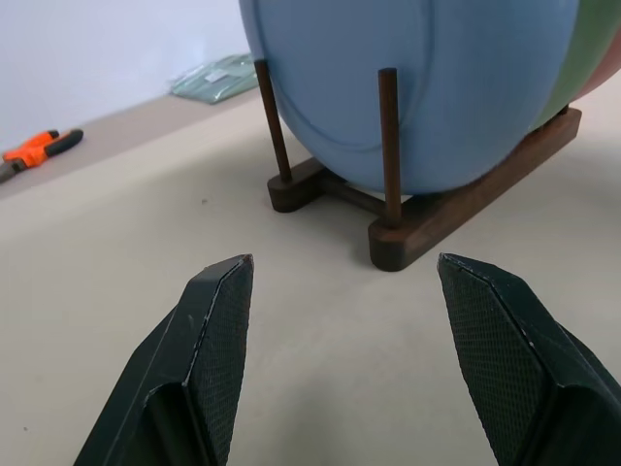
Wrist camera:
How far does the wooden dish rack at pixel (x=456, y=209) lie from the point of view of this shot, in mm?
About 213 mm.
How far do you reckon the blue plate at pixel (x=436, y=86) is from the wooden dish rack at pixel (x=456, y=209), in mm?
About 83 mm.
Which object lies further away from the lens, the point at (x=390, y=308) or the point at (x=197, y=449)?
The point at (x=390, y=308).
